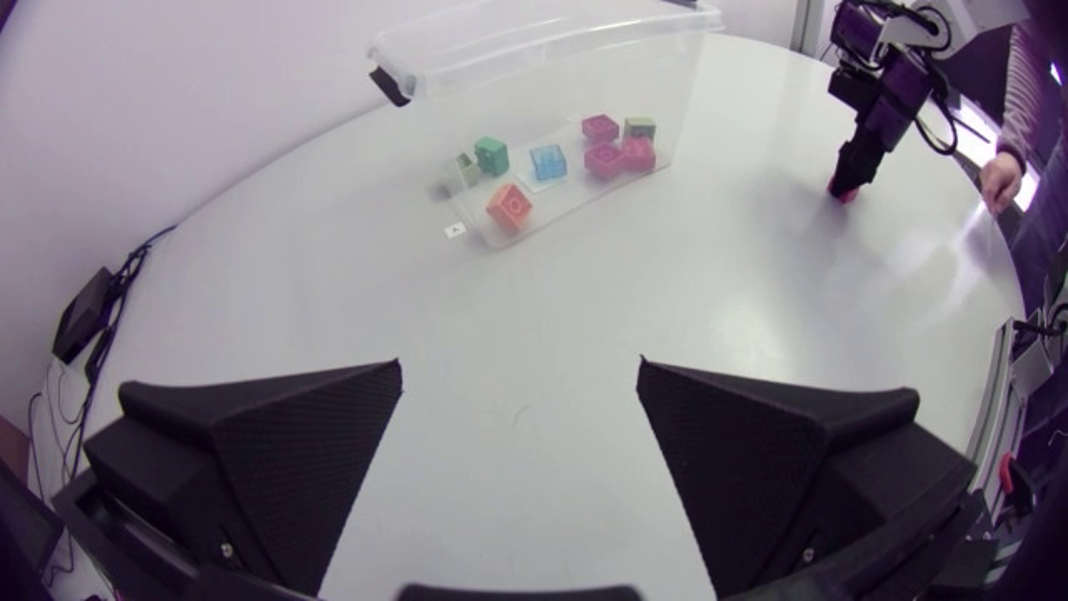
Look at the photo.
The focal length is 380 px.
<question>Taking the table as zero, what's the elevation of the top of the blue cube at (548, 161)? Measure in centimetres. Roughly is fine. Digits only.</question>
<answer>8</answer>
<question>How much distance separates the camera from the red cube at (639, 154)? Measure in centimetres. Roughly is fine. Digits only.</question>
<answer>34</answer>
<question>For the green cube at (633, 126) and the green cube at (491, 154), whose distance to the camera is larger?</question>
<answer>green cube at (633, 126)</answer>
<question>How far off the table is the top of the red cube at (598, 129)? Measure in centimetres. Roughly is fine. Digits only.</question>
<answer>10</answer>
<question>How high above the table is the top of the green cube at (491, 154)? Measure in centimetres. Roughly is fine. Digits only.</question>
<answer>11</answer>
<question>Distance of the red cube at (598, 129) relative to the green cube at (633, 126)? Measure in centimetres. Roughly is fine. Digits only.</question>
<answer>4</answer>
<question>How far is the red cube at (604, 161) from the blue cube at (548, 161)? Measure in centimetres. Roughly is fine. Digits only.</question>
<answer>7</answer>
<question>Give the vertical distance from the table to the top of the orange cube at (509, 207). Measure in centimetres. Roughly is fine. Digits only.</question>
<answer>6</answer>
